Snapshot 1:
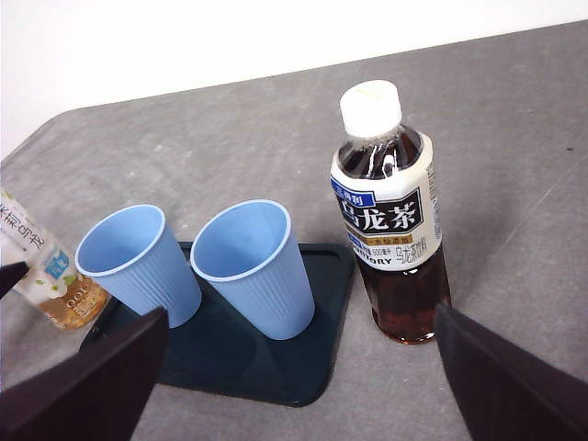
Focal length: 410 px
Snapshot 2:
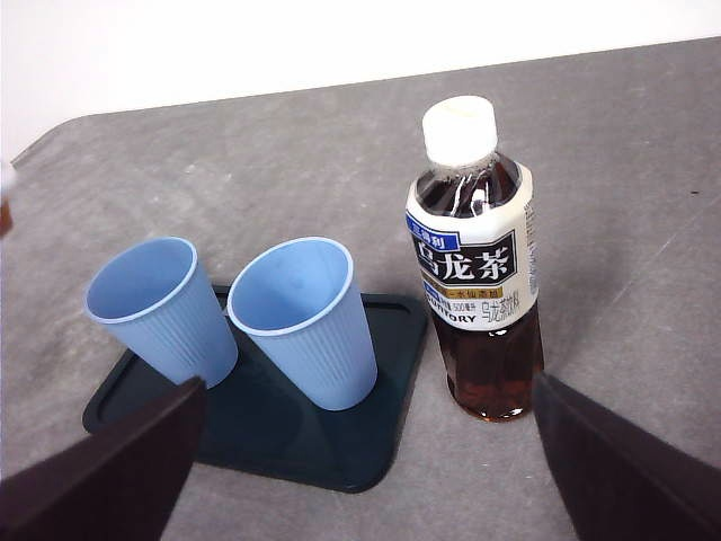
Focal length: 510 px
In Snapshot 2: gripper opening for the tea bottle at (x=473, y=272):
5.5 cm
